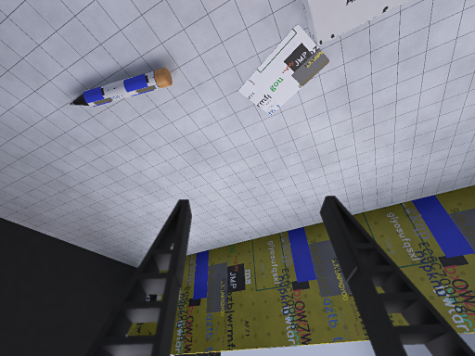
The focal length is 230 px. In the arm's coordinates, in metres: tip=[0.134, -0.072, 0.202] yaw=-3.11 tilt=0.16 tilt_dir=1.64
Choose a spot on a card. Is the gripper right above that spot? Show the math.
Card: at (284, 71)
Spot straight below the gripper: (238, 33)
Error right in the picture ≈ 0.049 m
Error up in the picture ≈ -0.037 m
Picture right, in the arm's axes = (cos(yaw), sin(yaw)) = (cos(-3.11), sin(-3.11)) = (-1.000, -0.032)
Picture up, in the arm's axes = (-sin(yaw), cos(yaw)) = (0.032, -1.000)
Move = error right × picture right + error up × picture up = 0.049 × (-1.000, -0.032) + (-0.037) × (0.032, -1.000) = (-0.050, 0.035) m
Goal = tip + move = (0.134, -0.072) + (-0.050, 0.035) = (0.084, -0.037) m
Distance to move = √((-0.050)² + 0.035²) = 0.061 m
Lined up (within 0.02 m)? 0.061 ≥ 0.02, so no
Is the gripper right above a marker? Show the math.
Marker: at (125, 88)
Spot straight below the gripper: (238, 33)
Error right in the picture ≈ -0.116 m
Error up in the picture ≈ -0.043 m
Picture right, in the arm's axes = (cos(yaw), sin(yaw)) = (cos(-3.11), sin(-3.11)) = (-1.000, -0.032)
Picture up, in the arm's axes = (-sin(yaw), cos(yaw)) = (0.032, -1.000)
Move = error right × picture right + error up × picture up = -0.116 × (-1.000, -0.032) + (-0.043) × (0.032, -1.000) = (0.115, 0.047) m
Goal = tip + move = (0.134, -0.072) + (0.115, 0.047) = (0.249, -0.025) m
Distance to move = √(0.115² + 0.047²) = 0.124 m
Lined up (within 0.02 m)? 0.124 ≥ 0.02, so no
